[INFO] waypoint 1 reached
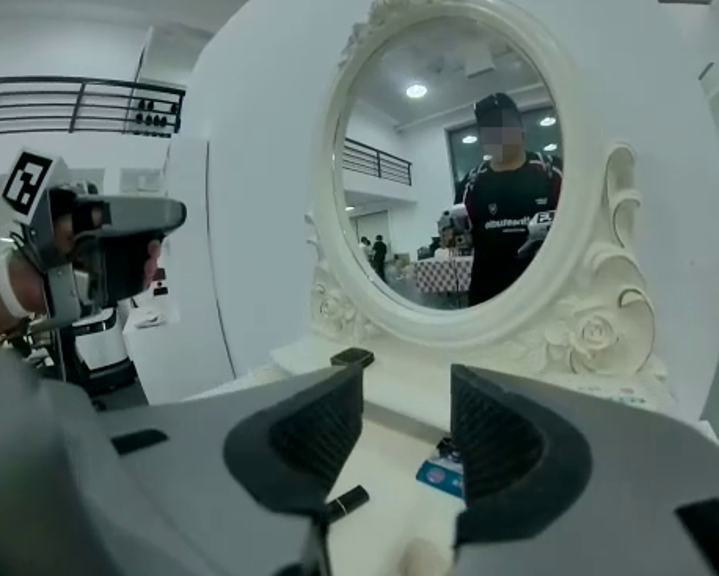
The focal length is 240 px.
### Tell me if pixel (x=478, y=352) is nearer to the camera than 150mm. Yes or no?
no

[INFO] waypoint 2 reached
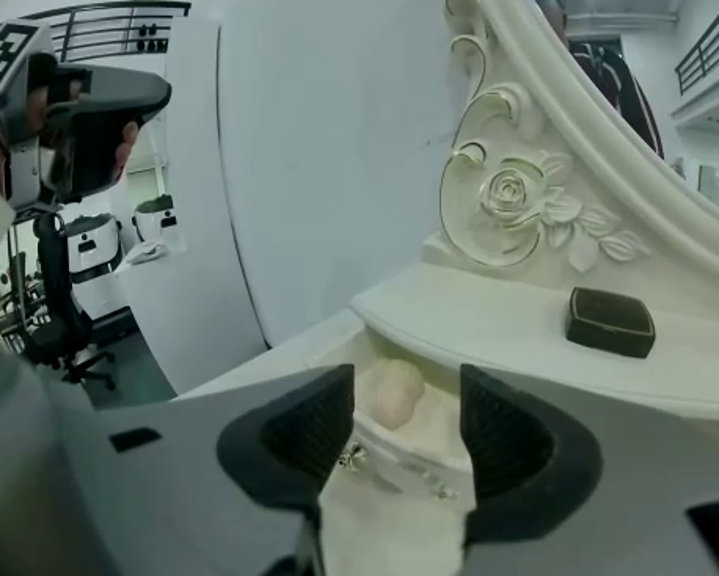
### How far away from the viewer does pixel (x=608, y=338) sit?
I'd say 111mm.

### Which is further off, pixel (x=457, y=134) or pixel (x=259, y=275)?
Pixel (x=259, y=275) is further away.

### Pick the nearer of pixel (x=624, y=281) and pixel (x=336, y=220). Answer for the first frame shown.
Pixel (x=624, y=281) is closer to the camera.

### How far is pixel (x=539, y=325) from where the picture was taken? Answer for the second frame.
Looks like 158mm.

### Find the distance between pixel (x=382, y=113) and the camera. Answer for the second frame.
292mm or so.

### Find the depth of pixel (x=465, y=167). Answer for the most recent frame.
Somewhere near 208mm.

